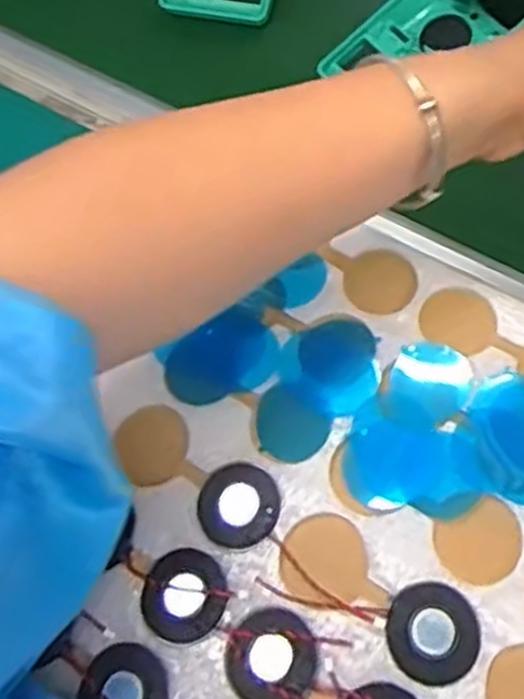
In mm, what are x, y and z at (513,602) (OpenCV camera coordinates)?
(97, 96, 316)

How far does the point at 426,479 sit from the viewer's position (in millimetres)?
336

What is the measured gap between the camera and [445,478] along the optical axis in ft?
1.10

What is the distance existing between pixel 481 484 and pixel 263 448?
0.304 ft

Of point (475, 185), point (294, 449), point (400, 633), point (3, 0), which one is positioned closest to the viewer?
point (400, 633)

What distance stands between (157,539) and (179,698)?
5.9 centimetres

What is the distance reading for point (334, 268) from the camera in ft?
1.26

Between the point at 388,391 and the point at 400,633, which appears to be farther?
the point at 388,391

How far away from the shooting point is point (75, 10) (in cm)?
69.3

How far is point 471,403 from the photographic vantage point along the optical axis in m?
0.34

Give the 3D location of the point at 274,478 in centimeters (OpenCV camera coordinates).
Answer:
(0.6, 5.2, 34.7)

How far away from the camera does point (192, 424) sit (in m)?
0.36

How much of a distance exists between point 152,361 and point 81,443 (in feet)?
0.41

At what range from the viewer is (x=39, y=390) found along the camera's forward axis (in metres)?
0.24

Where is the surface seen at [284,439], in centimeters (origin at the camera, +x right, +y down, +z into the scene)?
(1.1, 3.7, 35.4)

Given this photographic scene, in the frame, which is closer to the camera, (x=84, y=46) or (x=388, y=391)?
(x=388, y=391)

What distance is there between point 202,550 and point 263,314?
0.10 metres

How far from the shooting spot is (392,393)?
35.2 centimetres

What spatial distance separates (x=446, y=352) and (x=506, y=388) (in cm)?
2.9

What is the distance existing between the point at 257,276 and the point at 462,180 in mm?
210

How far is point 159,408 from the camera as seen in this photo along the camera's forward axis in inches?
14.53

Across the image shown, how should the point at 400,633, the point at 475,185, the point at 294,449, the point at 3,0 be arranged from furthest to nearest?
1. the point at 3,0
2. the point at 475,185
3. the point at 294,449
4. the point at 400,633
